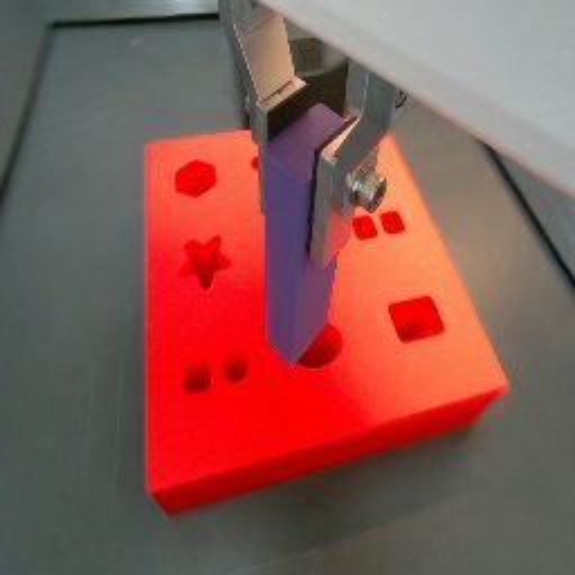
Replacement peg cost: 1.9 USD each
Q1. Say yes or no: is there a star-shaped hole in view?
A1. Yes, there is a star-shaped hole.

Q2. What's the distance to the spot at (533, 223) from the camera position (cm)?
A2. 36.8

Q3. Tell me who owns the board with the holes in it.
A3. I can't tell who owns it from the photo.

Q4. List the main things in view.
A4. Metal gripper, purple block, red board with shaped holes, grey surface

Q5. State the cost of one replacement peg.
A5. 1.9 USD

